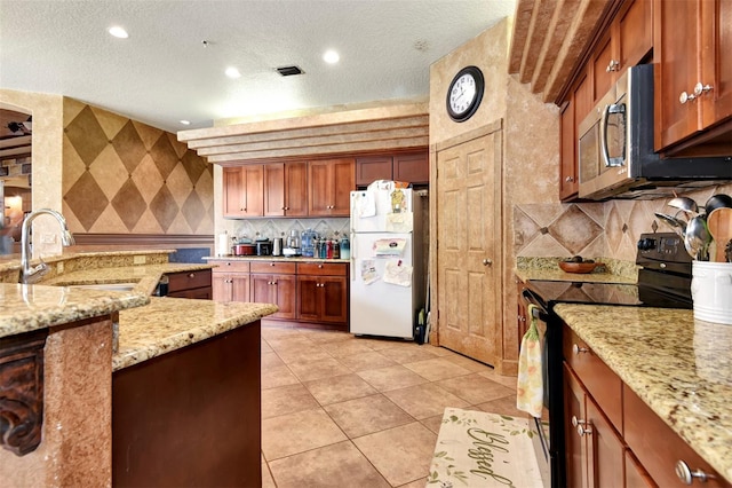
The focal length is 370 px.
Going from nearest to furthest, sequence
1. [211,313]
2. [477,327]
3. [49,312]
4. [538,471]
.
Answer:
[49,312]
[211,313]
[538,471]
[477,327]

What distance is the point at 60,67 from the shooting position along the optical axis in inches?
141

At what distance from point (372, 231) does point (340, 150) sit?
1175mm

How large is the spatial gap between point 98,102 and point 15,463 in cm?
516

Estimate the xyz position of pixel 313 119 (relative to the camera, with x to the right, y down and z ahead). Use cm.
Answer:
(-59, -141, 415)

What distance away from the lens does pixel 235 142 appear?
4.59 m

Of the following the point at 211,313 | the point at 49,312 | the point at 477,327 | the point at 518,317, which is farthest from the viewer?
the point at 477,327

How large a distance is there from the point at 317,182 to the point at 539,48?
9.72ft

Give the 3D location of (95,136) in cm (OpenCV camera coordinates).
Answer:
(-342, -135, 462)

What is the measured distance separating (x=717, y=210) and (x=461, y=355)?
99.2 inches

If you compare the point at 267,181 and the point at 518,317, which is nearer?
the point at 518,317

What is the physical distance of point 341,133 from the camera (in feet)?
13.8

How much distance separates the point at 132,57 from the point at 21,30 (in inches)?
30.0

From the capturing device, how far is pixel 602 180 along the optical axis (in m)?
1.63

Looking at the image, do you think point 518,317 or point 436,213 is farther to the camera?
point 436,213

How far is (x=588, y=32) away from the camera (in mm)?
1857

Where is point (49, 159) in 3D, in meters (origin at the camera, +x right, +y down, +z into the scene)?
(-3.64, -0.97, 4.21)

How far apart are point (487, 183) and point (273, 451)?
2.44 meters

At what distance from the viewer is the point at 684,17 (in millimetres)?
1035

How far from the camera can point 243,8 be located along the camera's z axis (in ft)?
8.80

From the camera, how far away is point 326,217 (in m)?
4.72

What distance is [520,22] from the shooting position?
211 cm
